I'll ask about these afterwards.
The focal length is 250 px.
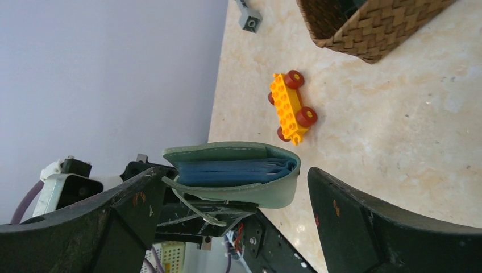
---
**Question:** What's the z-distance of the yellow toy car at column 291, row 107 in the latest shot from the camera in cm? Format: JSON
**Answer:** {"estimate_cm": 34.6}

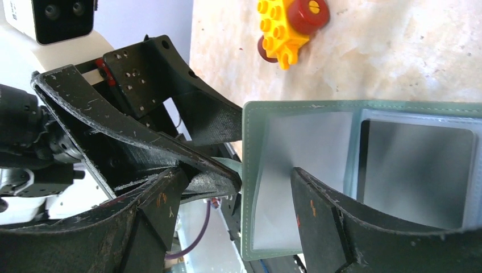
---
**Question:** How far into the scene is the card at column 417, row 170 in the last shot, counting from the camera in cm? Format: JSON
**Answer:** {"estimate_cm": 12.6}

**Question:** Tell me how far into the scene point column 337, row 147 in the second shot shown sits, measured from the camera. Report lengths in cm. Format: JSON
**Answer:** {"estimate_cm": 15.1}

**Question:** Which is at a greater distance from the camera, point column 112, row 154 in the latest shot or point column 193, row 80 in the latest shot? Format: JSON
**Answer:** {"estimate": "point column 193, row 80 in the latest shot"}

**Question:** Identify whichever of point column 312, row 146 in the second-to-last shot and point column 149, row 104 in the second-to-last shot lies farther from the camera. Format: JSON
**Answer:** {"estimate": "point column 149, row 104 in the second-to-last shot"}

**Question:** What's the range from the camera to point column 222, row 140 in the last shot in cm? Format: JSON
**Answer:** {"estimate_cm": 21.5}

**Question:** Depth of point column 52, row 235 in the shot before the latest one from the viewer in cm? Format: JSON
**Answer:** {"estimate_cm": 6.0}

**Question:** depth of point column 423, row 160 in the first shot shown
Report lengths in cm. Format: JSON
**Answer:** {"estimate_cm": 22.1}

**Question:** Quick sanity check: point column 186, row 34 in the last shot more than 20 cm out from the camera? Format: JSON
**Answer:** {"estimate": true}

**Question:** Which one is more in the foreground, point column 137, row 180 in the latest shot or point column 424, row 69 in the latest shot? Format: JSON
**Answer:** {"estimate": "point column 424, row 69 in the latest shot"}

